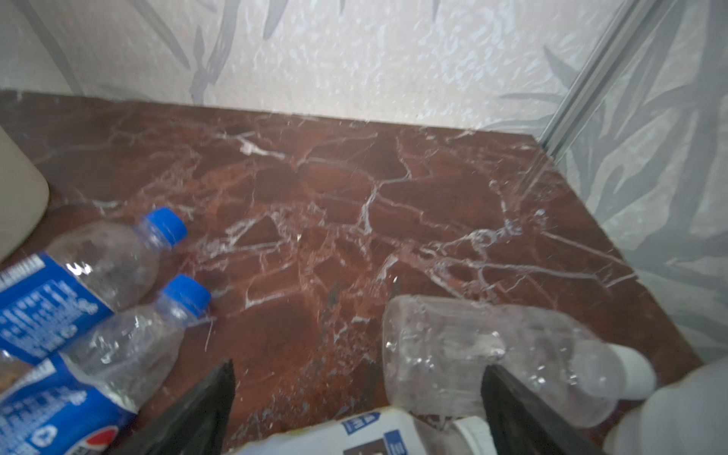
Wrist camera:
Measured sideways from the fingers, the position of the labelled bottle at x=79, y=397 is 13.5 centimetres left.
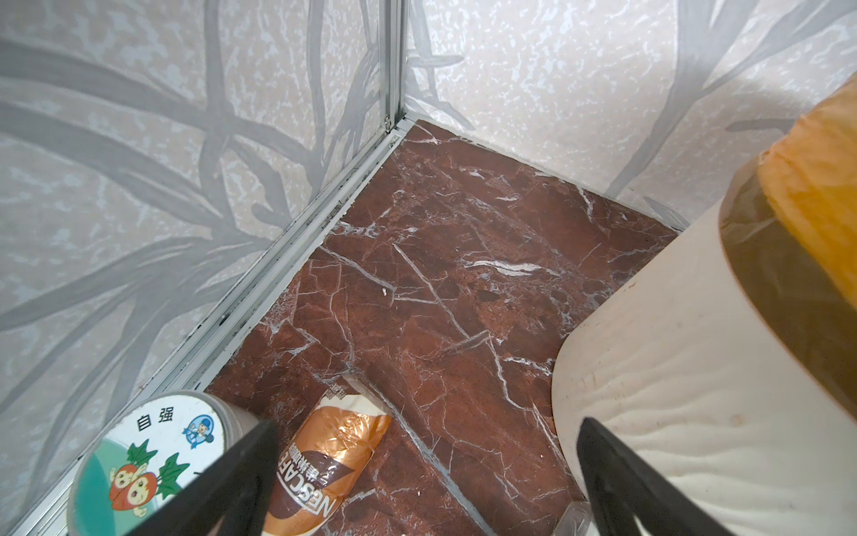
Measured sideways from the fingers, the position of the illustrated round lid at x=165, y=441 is 15.8 centimetres left.
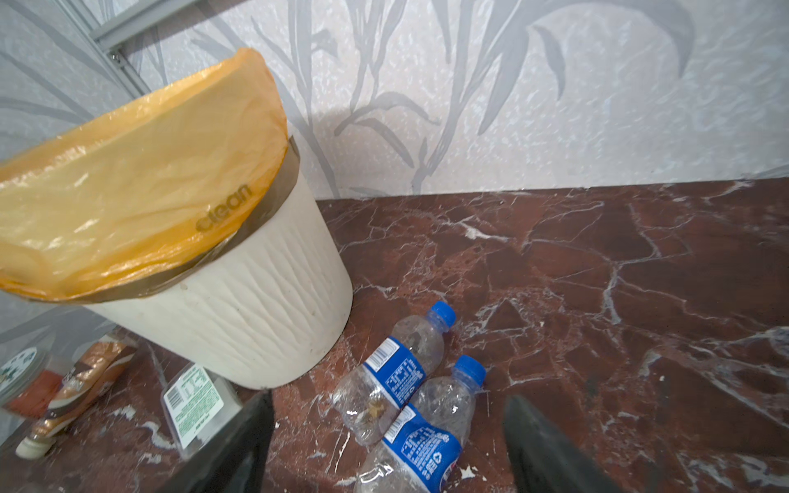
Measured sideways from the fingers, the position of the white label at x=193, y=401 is 23.1 centimetres left.
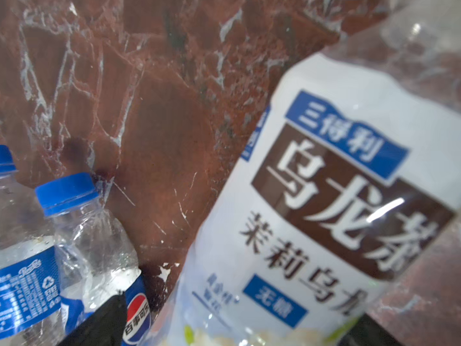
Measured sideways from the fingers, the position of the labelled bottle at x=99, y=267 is 7.4 centimetres left.
